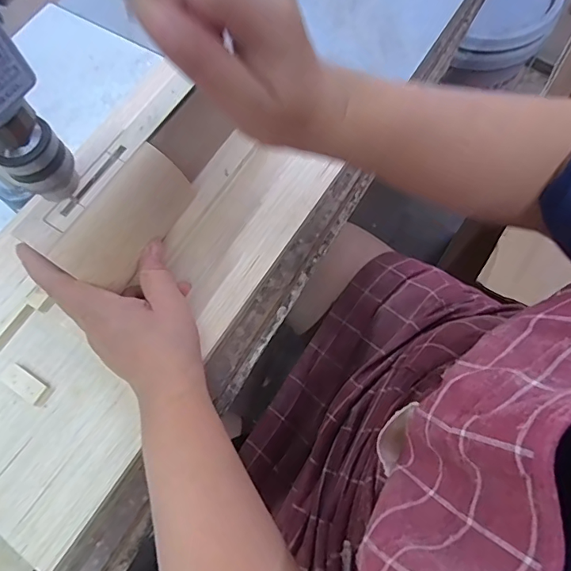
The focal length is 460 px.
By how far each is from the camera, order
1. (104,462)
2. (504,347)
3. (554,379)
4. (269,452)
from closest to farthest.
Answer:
(554,379)
(504,347)
(104,462)
(269,452)

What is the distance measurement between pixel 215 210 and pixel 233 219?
0.054 ft

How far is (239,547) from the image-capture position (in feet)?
0.801

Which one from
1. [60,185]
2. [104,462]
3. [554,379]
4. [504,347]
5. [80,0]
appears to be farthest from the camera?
[80,0]

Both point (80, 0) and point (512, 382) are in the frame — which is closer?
point (512, 382)

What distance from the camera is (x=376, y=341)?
0.461m

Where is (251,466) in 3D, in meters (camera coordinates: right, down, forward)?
(-0.034, 0.179, 0.458)

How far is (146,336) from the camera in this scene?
0.943ft

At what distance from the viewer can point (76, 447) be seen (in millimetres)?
324

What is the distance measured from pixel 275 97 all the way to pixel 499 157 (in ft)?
0.477

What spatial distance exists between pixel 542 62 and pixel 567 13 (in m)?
0.199

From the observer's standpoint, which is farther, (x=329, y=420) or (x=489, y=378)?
(x=329, y=420)

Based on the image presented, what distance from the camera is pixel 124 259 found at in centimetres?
30.8

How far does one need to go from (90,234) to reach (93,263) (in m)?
0.018

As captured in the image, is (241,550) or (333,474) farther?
(333,474)

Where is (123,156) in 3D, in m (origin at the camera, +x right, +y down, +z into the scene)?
(-0.108, -0.086, 0.306)

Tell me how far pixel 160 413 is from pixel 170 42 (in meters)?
0.197

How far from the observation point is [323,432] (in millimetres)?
417

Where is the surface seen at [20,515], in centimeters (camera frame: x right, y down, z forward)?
(-17.8, 15.5, 31.1)

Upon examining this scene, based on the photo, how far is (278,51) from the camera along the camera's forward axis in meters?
0.194

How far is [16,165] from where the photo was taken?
0.238 meters

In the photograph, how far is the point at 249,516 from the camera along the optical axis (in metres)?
0.261

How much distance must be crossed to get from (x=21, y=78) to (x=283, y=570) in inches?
10.75
